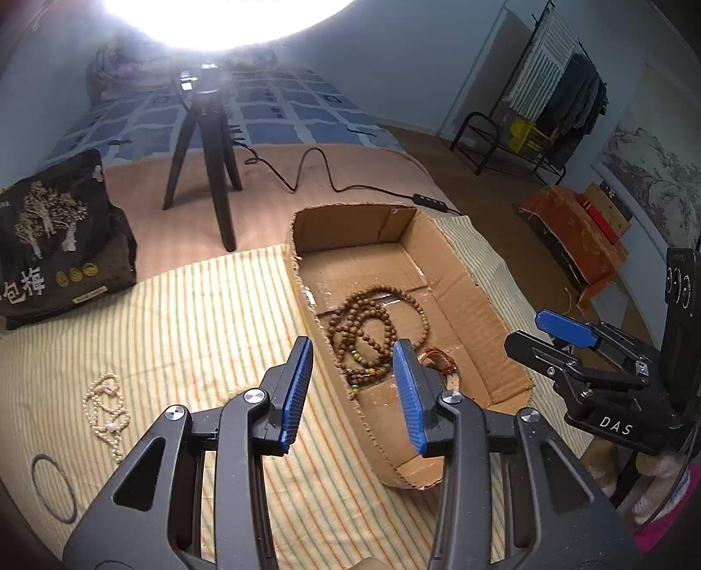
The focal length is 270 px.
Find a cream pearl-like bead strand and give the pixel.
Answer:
[107,408]

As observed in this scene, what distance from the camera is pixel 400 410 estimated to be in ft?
0.714

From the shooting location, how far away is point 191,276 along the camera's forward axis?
0.242 metres

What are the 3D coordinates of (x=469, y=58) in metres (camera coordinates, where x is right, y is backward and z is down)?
(0.843, -1.304, -1.547)

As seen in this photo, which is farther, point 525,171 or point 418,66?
point 525,171

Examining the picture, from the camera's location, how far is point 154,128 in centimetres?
41.6

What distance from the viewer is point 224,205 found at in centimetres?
26.3

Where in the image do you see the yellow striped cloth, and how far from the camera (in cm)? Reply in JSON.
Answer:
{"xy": [197, 316], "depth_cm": 22.2}

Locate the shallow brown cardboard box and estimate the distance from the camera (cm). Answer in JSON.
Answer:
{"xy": [478, 307], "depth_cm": 26.7}

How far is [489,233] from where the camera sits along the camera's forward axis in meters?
1.148

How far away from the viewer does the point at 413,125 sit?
173.0 centimetres

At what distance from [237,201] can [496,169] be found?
2091 millimetres

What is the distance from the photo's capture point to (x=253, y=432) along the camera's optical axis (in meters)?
0.064

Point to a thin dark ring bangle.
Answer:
[53,487]

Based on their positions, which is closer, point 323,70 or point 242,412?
point 242,412

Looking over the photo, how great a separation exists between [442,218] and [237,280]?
339mm

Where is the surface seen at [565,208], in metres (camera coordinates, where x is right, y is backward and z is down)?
(1.207, -1.125, -0.387)

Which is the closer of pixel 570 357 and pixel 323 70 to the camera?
pixel 570 357

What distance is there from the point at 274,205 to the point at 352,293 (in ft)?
0.556

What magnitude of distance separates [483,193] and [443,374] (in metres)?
1.487

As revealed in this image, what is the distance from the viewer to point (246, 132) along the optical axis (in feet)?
1.582
